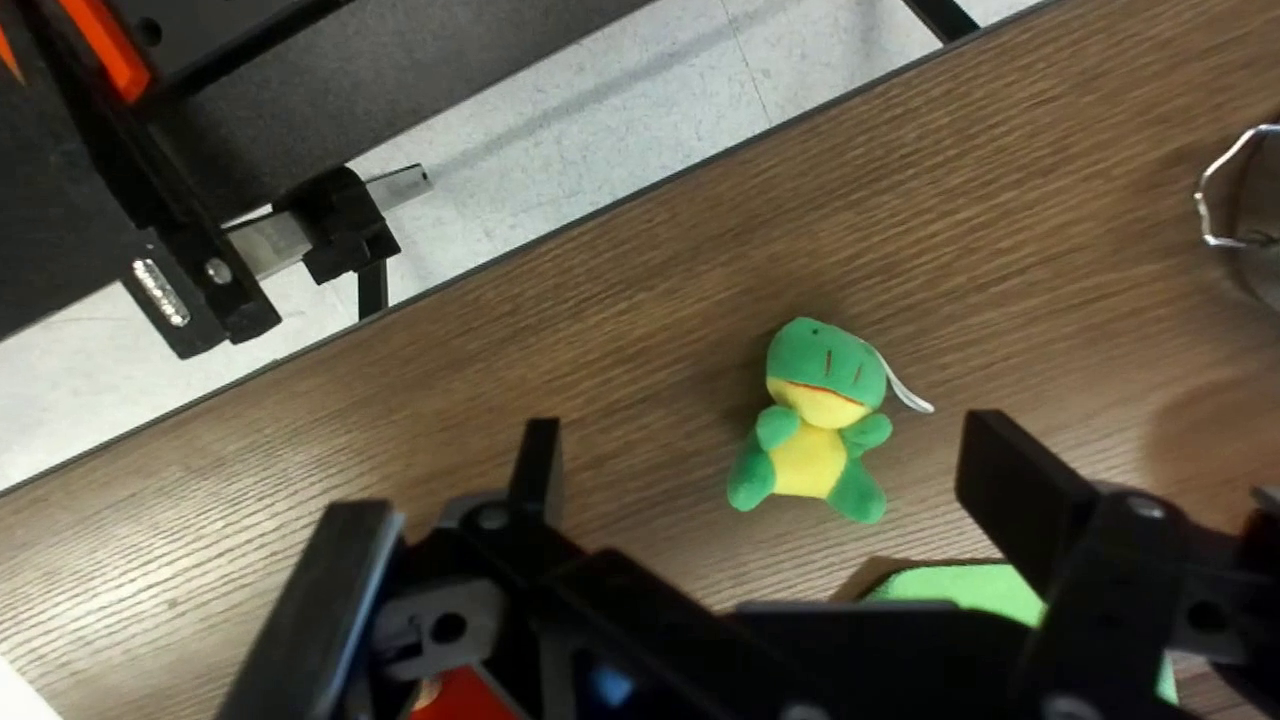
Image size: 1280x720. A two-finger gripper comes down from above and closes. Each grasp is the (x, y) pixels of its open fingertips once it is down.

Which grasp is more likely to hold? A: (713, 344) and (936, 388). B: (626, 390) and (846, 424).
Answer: A

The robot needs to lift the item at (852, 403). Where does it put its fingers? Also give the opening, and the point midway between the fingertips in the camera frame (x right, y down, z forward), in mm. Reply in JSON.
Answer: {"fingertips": [[685, 450], [914, 365]], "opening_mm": 84, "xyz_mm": [54, 16, 257]}

